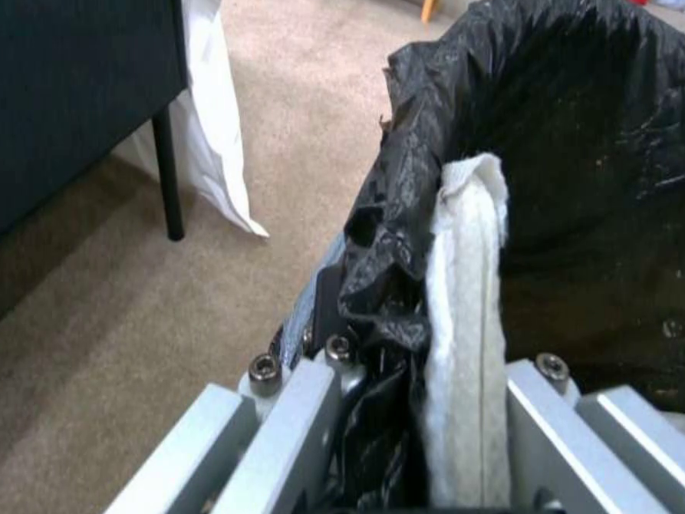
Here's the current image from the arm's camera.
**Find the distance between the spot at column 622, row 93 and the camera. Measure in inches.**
6.0 inches from the camera.

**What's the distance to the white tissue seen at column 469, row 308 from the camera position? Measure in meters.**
Maybe 0.088 meters.

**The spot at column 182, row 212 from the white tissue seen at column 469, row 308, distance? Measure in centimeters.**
It's about 65.7 centimeters.

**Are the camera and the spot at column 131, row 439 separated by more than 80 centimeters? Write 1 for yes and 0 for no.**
0

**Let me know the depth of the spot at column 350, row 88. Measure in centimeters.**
The camera is 106.3 centimeters from the spot at column 350, row 88.

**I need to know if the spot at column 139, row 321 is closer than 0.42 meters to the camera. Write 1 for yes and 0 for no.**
0

